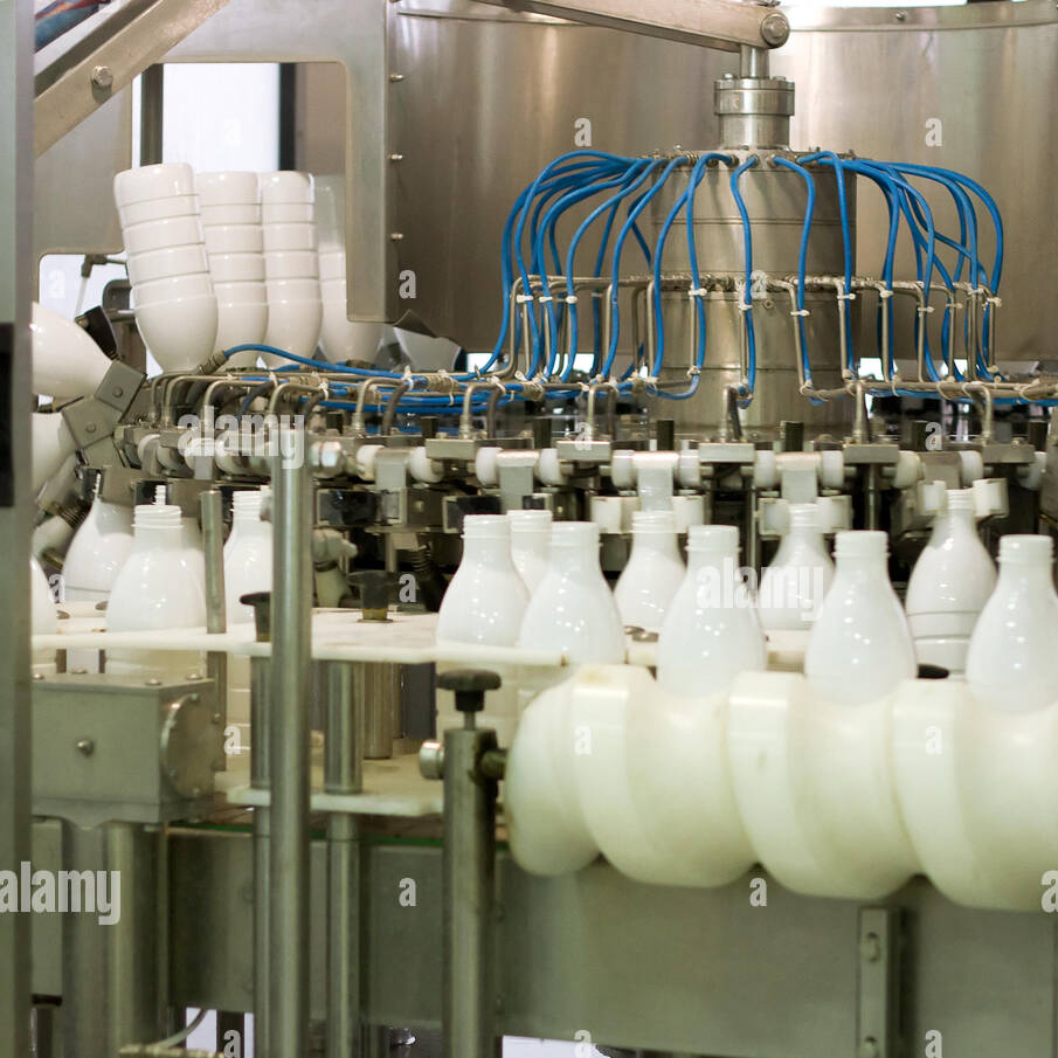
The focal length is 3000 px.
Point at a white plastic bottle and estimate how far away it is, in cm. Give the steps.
Location: (948, 585)
Endpoints: (938, 665), (963, 488)
Size in the image = √((963 − 938)² + (665 − 488)²) = 179 px
Actual size ≈ 13.1 cm
Depth = focal length × actual size / size in the image = 3000 × 13.1 / 179 = 219.6 cm
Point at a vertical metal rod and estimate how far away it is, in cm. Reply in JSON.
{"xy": [292, 801], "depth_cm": 190.1}
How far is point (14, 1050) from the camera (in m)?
1.790
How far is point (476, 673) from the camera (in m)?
1.961
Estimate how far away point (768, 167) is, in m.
2.735
